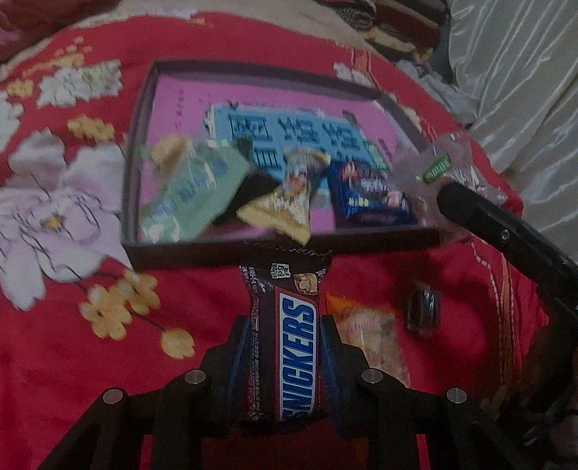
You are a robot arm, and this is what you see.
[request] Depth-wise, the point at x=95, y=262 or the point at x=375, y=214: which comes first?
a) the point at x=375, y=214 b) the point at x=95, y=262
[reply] b
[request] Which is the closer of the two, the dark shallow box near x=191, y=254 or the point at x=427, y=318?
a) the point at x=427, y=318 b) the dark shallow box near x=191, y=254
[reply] b
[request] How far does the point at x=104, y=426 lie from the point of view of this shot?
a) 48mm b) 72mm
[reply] a
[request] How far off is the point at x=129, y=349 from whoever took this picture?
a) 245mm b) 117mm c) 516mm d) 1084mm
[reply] b
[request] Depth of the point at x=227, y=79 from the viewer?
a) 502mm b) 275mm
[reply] b
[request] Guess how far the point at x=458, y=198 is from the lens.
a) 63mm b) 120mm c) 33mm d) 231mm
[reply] b
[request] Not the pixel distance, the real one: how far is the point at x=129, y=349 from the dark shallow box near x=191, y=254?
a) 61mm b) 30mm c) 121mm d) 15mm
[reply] a
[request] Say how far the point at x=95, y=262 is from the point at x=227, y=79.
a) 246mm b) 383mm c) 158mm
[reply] a
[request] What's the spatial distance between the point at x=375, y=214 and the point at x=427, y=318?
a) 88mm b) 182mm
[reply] a
